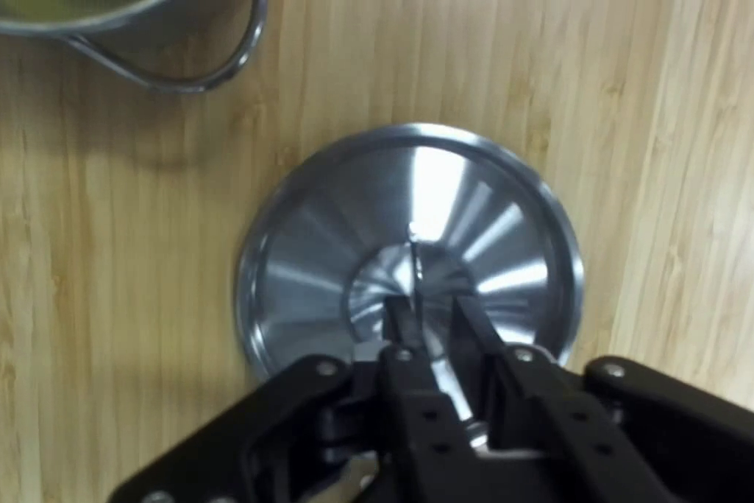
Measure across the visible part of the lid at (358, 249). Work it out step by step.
Actual size ≈ 11.3 cm
Endpoints: (241, 255), (575, 239)
Apparent size = √((575 − 241)² + (255 − 239)²) = 334 px
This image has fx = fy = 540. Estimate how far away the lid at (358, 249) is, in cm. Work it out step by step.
Depth = focal length × actual size / apparent size = 540 × 11.3 / 334 = 18.3 cm
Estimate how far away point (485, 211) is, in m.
0.178
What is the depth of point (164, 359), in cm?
19.2
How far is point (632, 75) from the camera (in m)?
0.179
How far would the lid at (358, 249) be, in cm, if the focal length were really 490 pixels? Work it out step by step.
Depth = focal length × actual size / apparent size = 490 × 11.3 / 334 = 16.6 cm
